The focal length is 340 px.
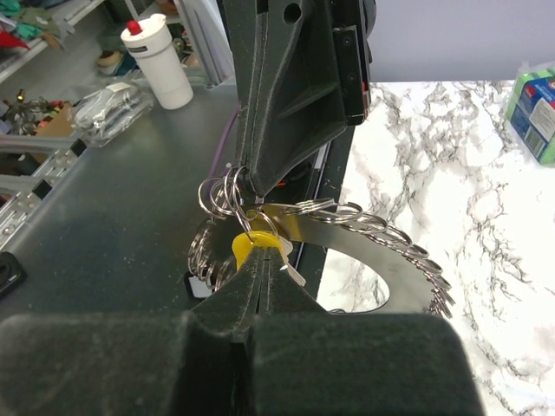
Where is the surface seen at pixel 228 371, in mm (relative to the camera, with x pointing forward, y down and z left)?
(54, 26, 8)

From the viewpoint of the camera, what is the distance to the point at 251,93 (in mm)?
148

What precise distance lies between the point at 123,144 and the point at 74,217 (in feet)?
0.613

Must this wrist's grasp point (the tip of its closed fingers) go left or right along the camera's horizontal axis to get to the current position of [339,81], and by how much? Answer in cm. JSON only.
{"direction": "right", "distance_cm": 3.7}

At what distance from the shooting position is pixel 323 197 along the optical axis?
50.8 centimetres

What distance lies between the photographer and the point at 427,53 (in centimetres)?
61.9

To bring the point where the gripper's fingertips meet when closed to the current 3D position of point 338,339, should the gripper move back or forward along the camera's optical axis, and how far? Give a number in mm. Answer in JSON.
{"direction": "back", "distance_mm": 117}

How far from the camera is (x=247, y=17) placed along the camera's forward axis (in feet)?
0.512

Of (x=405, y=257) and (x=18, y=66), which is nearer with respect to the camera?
(x=405, y=257)

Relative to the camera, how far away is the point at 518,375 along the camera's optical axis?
321mm

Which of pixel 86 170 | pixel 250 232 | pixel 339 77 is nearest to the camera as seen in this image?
pixel 250 232

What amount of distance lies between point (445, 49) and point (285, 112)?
0.592 meters

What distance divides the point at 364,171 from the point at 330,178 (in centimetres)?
5.3

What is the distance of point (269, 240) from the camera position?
0.149m

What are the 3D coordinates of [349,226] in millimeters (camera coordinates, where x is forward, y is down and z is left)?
(151, 7, -31)

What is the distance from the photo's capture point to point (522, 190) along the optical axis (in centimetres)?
44.6

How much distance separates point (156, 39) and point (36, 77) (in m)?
1.950

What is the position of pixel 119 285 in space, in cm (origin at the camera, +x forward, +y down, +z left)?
(47.6, 10.7, 22.6)

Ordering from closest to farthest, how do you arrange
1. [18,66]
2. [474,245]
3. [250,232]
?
[250,232]
[474,245]
[18,66]

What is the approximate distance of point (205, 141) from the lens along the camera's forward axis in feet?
2.111

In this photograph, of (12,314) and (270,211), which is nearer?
(270,211)

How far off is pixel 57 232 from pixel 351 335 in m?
0.663

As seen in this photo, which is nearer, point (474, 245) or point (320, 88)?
point (320, 88)

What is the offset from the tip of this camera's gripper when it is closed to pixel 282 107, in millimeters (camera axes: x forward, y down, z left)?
(4, -66, -7)

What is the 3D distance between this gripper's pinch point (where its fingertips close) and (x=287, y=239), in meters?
0.016

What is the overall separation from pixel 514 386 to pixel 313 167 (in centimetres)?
36.6

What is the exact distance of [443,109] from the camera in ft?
1.877
